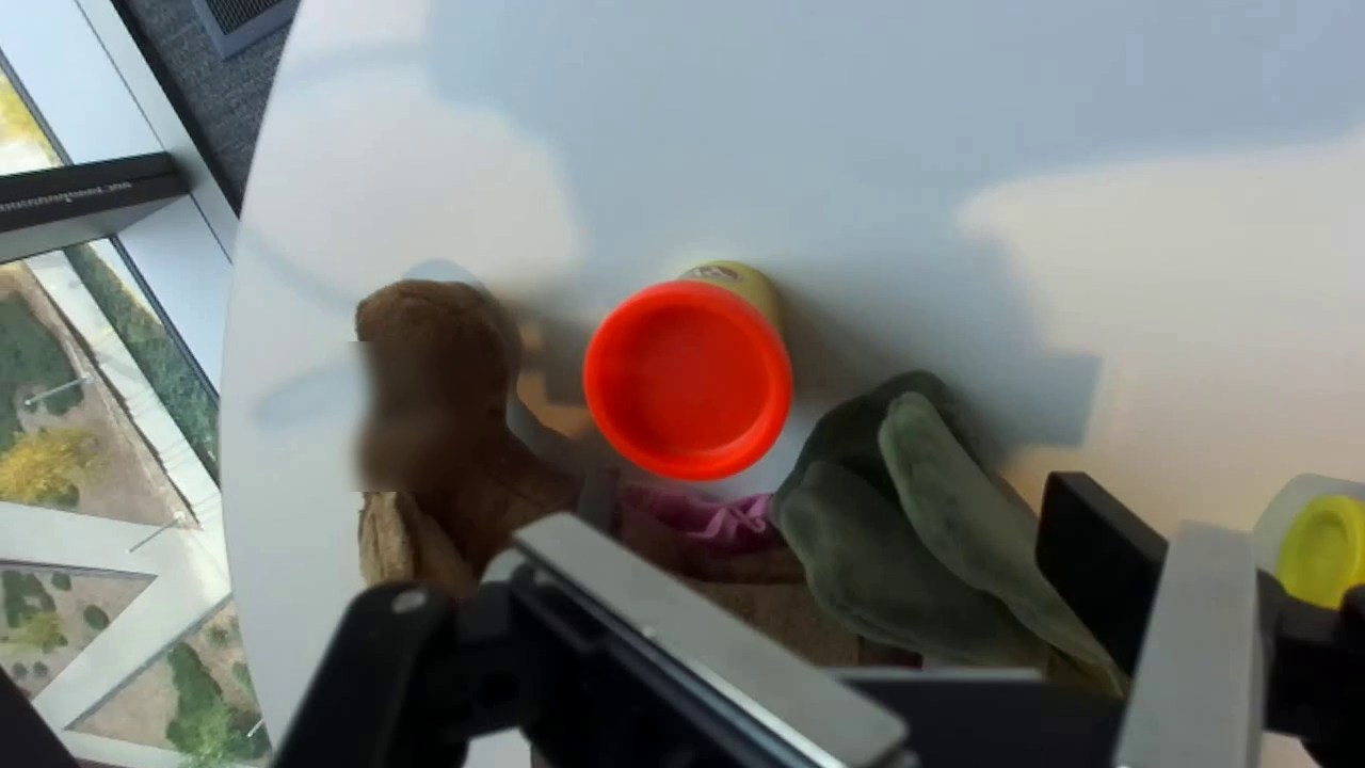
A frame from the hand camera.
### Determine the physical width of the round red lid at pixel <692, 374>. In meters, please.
0.052m

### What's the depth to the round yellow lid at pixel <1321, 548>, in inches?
8.2in

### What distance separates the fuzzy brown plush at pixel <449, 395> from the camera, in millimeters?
223mm

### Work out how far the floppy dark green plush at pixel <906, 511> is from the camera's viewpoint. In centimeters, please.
17.7cm

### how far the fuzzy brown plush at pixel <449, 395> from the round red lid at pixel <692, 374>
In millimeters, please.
75mm

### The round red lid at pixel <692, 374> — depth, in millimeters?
195mm

